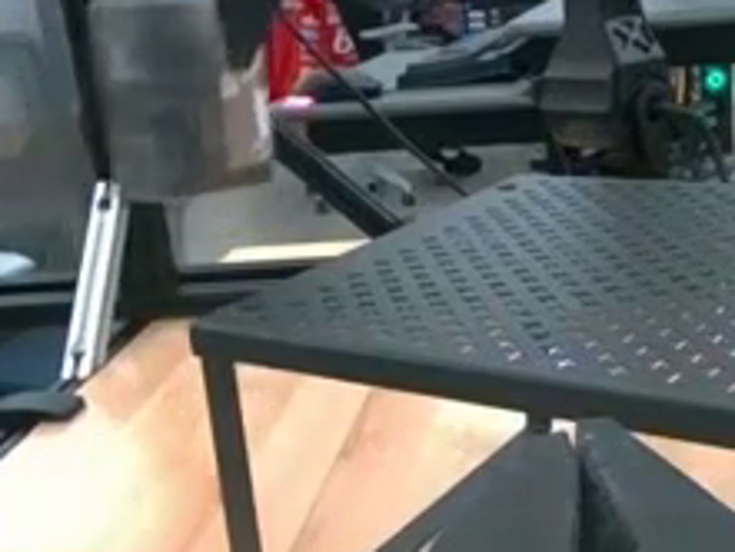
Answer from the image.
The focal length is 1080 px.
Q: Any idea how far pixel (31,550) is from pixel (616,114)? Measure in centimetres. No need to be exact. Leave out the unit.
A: 44
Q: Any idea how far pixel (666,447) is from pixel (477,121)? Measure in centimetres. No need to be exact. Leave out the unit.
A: 80
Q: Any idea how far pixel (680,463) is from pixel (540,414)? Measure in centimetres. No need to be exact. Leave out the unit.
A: 25
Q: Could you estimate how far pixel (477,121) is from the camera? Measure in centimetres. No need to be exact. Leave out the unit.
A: 128
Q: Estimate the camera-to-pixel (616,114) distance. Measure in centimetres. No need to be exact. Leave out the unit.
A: 71
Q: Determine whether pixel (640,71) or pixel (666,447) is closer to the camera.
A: pixel (666,447)
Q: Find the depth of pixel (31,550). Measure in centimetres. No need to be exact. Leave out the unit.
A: 52
